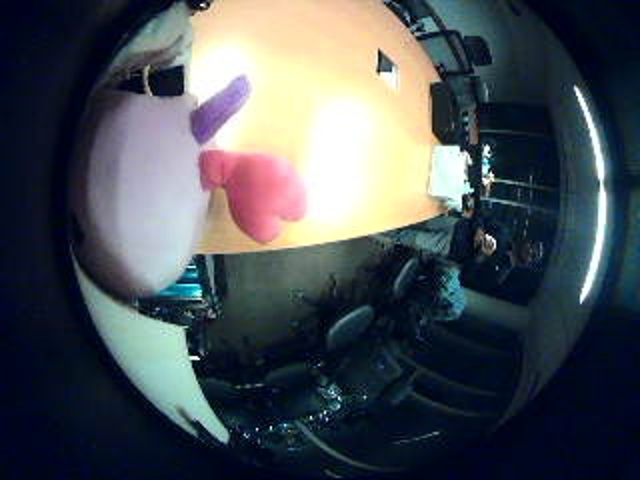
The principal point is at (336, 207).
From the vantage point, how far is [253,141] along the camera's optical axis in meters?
0.265

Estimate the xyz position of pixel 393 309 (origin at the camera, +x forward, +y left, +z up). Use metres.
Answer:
(1.577, -0.723, -1.358)

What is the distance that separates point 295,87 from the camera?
288 millimetres

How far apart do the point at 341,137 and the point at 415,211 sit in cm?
62.4

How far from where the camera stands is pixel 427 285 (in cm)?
156.0

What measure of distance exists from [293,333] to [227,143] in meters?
1.935

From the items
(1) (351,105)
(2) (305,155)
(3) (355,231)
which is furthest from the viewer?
(3) (355,231)

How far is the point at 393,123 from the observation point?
0.535m

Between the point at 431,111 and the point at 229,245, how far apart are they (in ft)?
4.043

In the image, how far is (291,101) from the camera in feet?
0.958

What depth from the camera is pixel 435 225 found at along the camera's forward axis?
3.950 feet

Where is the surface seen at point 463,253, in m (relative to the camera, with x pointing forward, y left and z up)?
(0.883, -0.972, -0.383)

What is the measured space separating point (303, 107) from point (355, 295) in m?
2.145

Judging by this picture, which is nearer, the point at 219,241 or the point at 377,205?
the point at 219,241

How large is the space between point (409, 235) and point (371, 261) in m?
0.878

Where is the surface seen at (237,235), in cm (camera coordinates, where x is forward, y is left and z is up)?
(27.4, 21.2, -6.7)

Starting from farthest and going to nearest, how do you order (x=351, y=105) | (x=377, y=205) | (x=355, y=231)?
1. (x=377, y=205)
2. (x=355, y=231)
3. (x=351, y=105)

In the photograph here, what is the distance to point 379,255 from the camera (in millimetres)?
1989

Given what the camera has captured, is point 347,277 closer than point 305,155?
No

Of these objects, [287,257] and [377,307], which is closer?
[287,257]

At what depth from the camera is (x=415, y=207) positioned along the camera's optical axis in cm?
77.4

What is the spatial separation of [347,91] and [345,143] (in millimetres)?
166

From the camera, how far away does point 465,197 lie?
0.970 m
